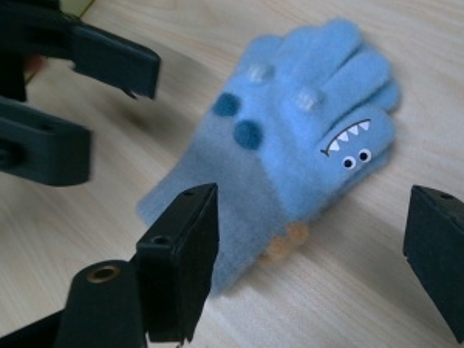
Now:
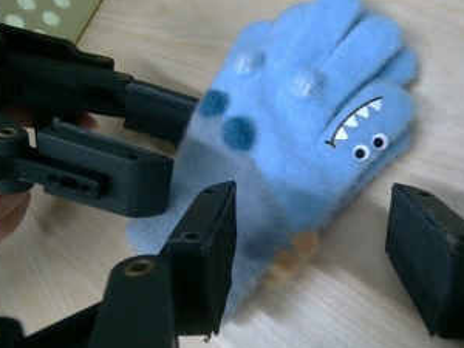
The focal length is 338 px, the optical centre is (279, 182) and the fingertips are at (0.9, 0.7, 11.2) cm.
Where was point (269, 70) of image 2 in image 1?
[278, 82]
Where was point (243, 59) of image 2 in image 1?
[256, 70]
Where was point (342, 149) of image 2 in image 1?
[334, 158]
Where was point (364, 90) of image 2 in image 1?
[356, 111]
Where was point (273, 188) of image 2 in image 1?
[274, 184]
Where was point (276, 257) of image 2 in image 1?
[272, 241]
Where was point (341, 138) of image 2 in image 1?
[334, 149]
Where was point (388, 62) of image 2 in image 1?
[378, 91]
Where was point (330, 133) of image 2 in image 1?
[325, 144]
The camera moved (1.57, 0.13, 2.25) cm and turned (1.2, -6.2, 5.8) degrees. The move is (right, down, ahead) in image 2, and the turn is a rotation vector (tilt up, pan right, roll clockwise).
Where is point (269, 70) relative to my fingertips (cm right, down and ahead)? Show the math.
In image 1: (278, 82)
Lens distortion: small
Without the rotation = (278, 82) rotated by (-1.2, 6.2, -5.8) degrees = (305, 88)
Parallax in x = 305 - 269 = 36 px
Pixels from centre = 305 - 279 = 26 px
Depth = (focal length × move right - pixels from centre × move ahead) / parallax = (338 × 1.57 - 26 × 2.25) / 36 = (530.66 - 58.5) / 36 = 472.16 / 36 = 13.1 cm
Right of the camera = (x - centre x) × depth / focal length = (269 - 279) × 13.1 / 338 = -0.4 cm
Down from the camera = (y - centre y) × depth / focal length = (70 - 182) × 13.1 / 338 = -4.3 cm
Offset = (right, down, depth) - fingertips = (-0.4, -4.3, 13.1) - (0.9, 0.7, 11.2) = (-1.3, -5.0, 1.9) cm
Between the fingers? no
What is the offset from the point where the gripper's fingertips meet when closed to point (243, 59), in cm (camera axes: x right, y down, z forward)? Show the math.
In image 1: (256, 70)
Lens distortion: small
Without the rotation = (256, 70) rotated by (-1.2, 6.2, -5.8) degrees = (282, 79)
Parallax in x = 282 - 243 = 39 px
Pixels from centre = 282 - 279 = 3 px
Depth = (focal length × move right - pixels from centre × move ahead) / parallax = (338 × 1.57 - 3 × 2.25) / 39 = (530.66 - 6.75) / 39 = 523.91 / 39 = 13.4 cm
Right of the camera = (x - centre x) × depth / focal length = (243 - 279) × 13.4 / 338 = -1.4 cm
Down from the camera = (y - centre y) × depth / focal length = (59 - 182) × 13.4 / 338 = -4.9 cm
Offset = (right, down, depth) - fingertips = (-1.4, -4.9, 13.4) - (0.9, 0.7, 11.2) = (-2.3, -5.6, 2.2) cm
Between the fingers? no
